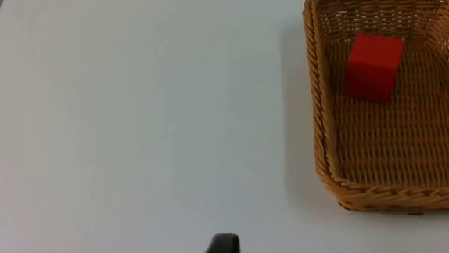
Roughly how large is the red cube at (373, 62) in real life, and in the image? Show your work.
True size ≈ 6.8 cm
Endpoints: (366, 99), (379, 35)
Apparent size = √((379 − 366)² + (99 − 35)²) = 65 px
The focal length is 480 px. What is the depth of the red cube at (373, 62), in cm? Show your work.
Distance = focal length × true size ÷ apparent size = 480 × 6.8 ÷ 65 = 50.2 cm
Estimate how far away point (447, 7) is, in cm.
56.7
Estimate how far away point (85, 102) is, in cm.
54.2
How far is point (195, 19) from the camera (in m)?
0.645
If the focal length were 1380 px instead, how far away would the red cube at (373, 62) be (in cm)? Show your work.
Distance = focal length × true size ÷ apparent size = 1380 × 6.8 ÷ 65 = 144.4 cm
